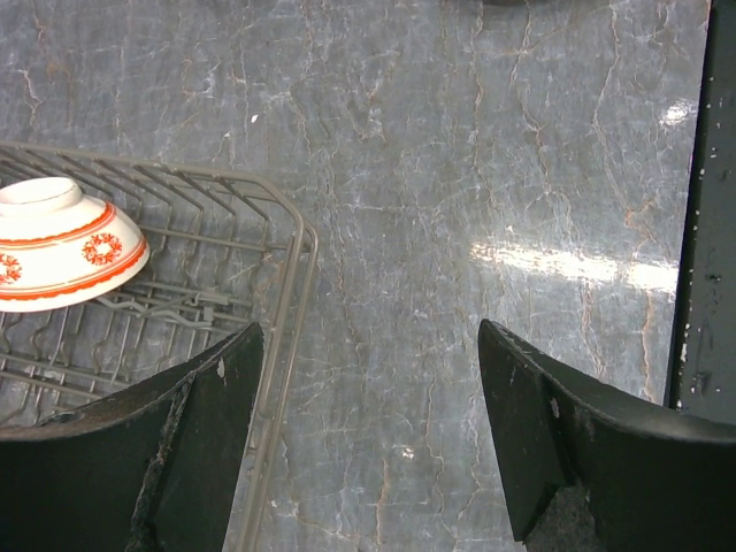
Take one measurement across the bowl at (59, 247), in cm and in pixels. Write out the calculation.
Actual size: about 8.7 cm
Opposite edges: (74, 179), (74, 304)
Size in pixels = 304 - 179 = 125 px
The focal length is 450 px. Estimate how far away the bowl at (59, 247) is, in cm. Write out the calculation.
Distance from the camera = focal length * actual size / size in pixels = 450 * 8.7 / 125 = 31.3 cm
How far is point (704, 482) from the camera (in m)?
0.05
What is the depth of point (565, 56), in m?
0.36
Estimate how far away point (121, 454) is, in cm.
6.7
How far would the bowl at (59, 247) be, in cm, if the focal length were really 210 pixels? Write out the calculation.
Distance from the camera = focal length * actual size / size in pixels = 210 * 8.7 / 125 = 14.6 cm
